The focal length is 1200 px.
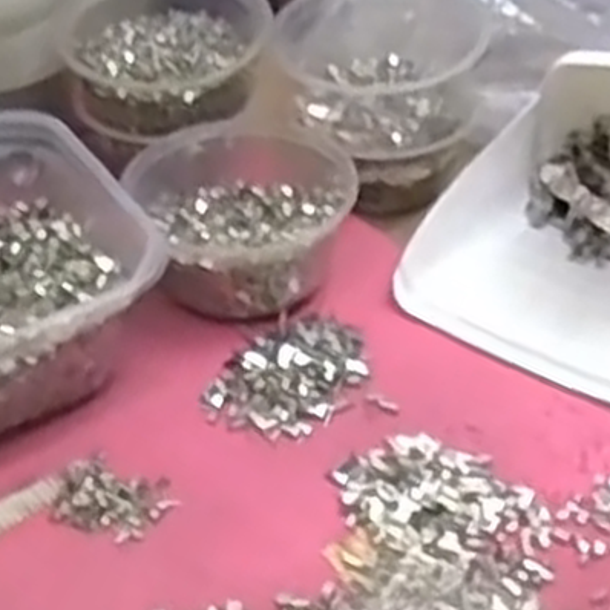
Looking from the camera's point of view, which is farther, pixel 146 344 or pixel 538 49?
pixel 538 49

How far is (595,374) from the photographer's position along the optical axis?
1.847 ft

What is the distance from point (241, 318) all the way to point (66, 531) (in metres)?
0.146

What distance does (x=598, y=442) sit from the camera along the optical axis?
0.532 metres

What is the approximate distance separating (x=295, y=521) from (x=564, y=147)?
0.288 meters

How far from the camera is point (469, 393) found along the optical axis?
559mm

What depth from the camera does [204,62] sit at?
0.648m

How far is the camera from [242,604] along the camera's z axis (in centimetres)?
46.9

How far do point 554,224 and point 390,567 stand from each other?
9.47 inches

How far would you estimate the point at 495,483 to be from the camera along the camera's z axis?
20.10 inches

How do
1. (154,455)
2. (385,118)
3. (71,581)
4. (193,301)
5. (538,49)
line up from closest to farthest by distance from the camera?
(71,581), (154,455), (193,301), (385,118), (538,49)

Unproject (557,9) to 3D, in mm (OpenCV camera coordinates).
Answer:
(150, -177, 740)

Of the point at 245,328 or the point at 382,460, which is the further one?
the point at 245,328

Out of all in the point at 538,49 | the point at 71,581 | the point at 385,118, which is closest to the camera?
the point at 71,581

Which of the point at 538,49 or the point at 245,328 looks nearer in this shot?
the point at 245,328

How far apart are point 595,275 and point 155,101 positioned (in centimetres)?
24.4

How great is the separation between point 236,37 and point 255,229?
11.7cm

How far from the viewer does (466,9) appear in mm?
719

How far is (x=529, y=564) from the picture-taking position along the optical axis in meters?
0.483

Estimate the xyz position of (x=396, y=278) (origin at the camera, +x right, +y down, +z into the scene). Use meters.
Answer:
(0.045, -0.013, 0.607)

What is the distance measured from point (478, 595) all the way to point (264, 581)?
0.084 m

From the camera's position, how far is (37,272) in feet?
1.906

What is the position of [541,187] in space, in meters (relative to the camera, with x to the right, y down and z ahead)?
(0.125, -0.062, 0.653)
